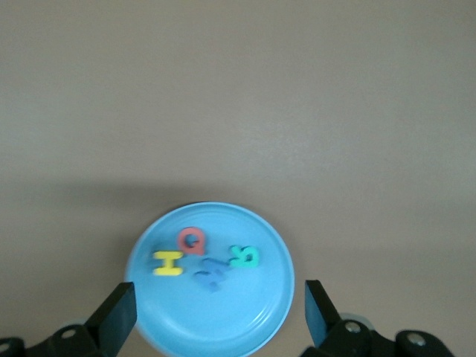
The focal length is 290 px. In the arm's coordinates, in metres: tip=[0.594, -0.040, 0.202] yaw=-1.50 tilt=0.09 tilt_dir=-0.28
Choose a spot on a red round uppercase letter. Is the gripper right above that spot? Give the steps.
Red round uppercase letter: pixel (197, 248)
Going straight down, the gripper lands at: (224, 223)
Error right in the image ~ -0.034 m
Error up in the image ~ -0.031 m
Image right, in the arm's axes = (cos(yaw), sin(yaw)) = (cos(-1.50), sin(-1.50)) = (0.071, -0.997)
Image up, in the arm's axes = (-sin(yaw), cos(yaw)) = (0.997, 0.071)
Move = error right * image right + error up * image up = -0.034 * (0.071, -0.997) + (-0.031) * (0.997, 0.071) = (-0.033, 0.032) m
Target = tip + move = (0.594, -0.040) + (-0.033, 0.032) = (0.561, -0.008) m
Distance to move = sqrt((-0.033)**2 + 0.032**2) = 0.046 m
Lined up (within 0.02 m)? 0.046 >= 0.02, so no
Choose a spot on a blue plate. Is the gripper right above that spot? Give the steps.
Blue plate: pixel (219, 303)
Going straight down, the gripper lands at: (224, 223)
Error right in the image ~ -0.009 m
Error up in the image ~ -0.102 m
Image right, in the arm's axes = (cos(yaw), sin(yaw)) = (cos(-1.50), sin(-1.50)) = (0.071, -0.997)
Image up, in the arm's axes = (-sin(yaw), cos(yaw)) = (0.997, 0.071)
Move = error right * image right + error up * image up = -0.009 * (0.071, -0.997) + (-0.102) * (0.997, 0.071) = (-0.102, 0.002) m
Target = tip + move = (0.594, -0.040) + (-0.102, 0.002) = (0.492, -0.038) m
Distance to move = sqrt((-0.102)**2 + 0.002**2) = 0.102 m
Lined up (within 0.02 m)? 0.102 >= 0.02, so no
